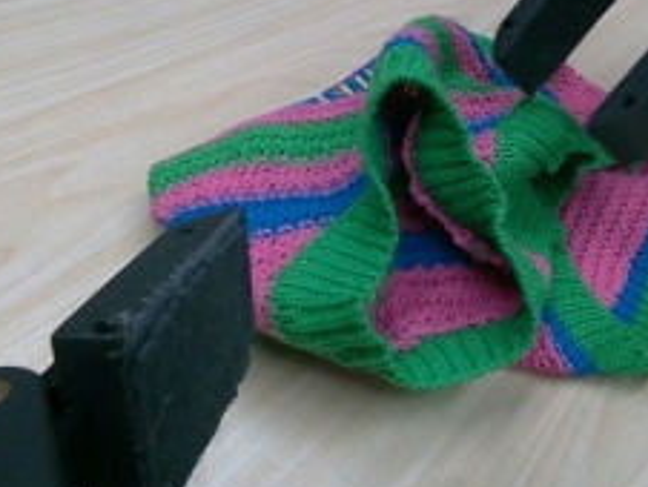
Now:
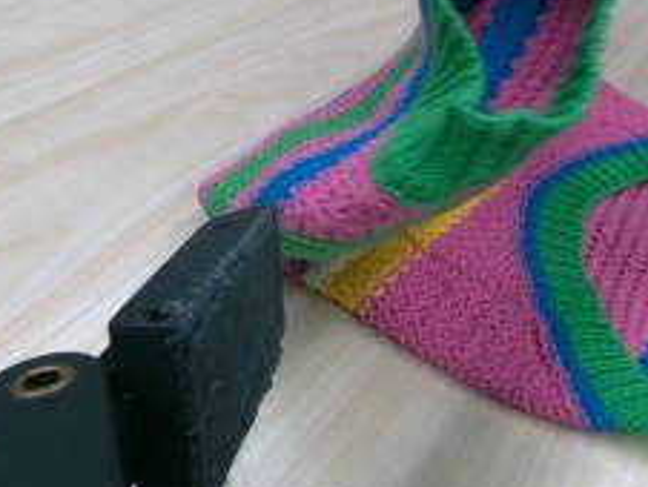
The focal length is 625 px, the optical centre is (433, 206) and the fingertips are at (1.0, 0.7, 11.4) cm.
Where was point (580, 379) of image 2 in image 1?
[560, 330]
